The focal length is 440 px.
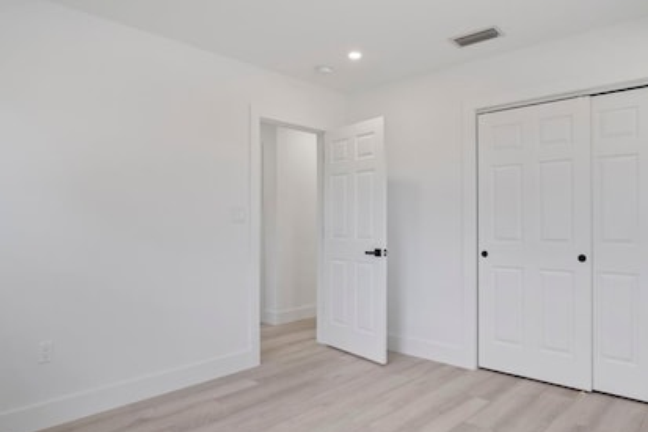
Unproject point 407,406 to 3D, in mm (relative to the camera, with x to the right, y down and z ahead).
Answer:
(552, 1252, 2830)

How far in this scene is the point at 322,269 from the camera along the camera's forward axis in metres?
4.37

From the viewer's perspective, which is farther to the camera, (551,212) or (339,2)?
(551,212)

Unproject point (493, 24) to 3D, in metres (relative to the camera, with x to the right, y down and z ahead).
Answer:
(1.14, -1.28, 2.97)

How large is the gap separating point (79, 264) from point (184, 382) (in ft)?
3.73

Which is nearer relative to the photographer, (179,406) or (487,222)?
(179,406)

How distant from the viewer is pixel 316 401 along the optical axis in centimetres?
293

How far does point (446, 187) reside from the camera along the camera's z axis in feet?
12.3

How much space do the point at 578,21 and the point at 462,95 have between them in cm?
98

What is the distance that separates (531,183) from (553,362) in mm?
1349

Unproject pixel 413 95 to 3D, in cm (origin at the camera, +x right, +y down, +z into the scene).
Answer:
(82, -109, 402)

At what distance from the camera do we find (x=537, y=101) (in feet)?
10.9

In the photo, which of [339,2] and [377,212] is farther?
[377,212]

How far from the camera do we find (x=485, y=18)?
2.88m

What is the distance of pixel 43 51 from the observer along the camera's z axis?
273 cm

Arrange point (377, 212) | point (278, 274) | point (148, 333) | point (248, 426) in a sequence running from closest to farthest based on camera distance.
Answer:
1. point (248, 426)
2. point (148, 333)
3. point (377, 212)
4. point (278, 274)

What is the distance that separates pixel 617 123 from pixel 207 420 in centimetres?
333

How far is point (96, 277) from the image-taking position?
2.89 metres

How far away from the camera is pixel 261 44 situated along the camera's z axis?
335 centimetres

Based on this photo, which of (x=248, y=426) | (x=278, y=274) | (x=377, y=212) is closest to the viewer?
(x=248, y=426)

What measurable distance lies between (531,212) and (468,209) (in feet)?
1.59

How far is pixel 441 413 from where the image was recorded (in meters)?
2.70

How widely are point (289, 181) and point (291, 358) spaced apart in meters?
2.40
